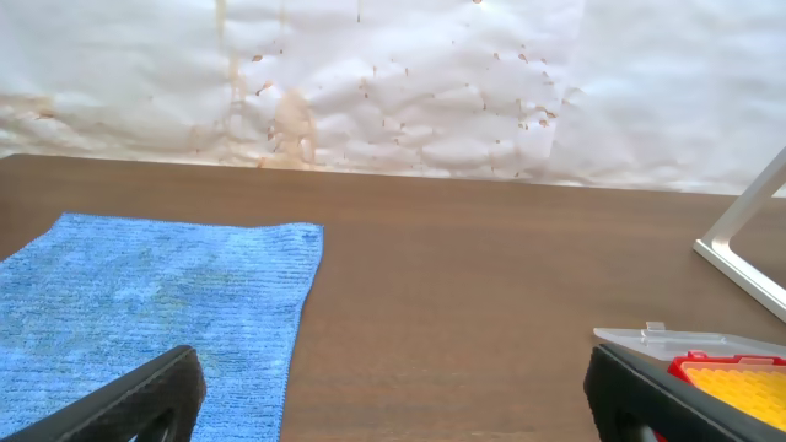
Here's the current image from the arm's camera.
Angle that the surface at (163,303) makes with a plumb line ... 89°
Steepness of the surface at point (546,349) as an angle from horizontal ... 0°
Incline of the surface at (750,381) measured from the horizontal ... 4°
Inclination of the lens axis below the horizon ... 30°
